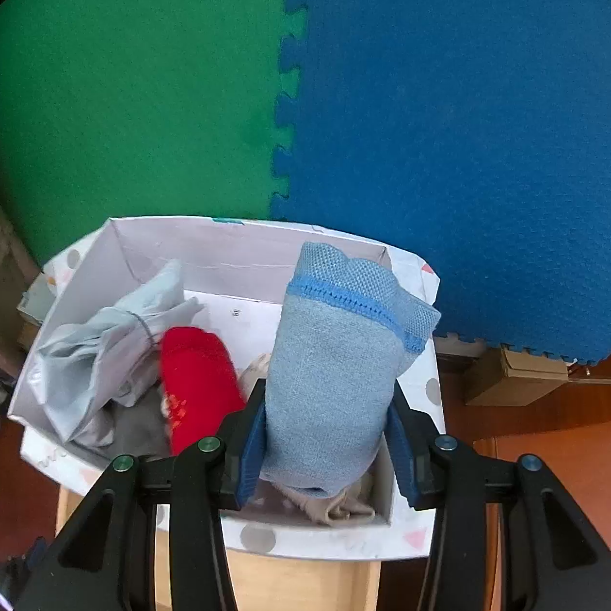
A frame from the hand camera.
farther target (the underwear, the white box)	the white box
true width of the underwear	4.4 cm
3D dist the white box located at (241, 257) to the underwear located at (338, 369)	22.0 cm
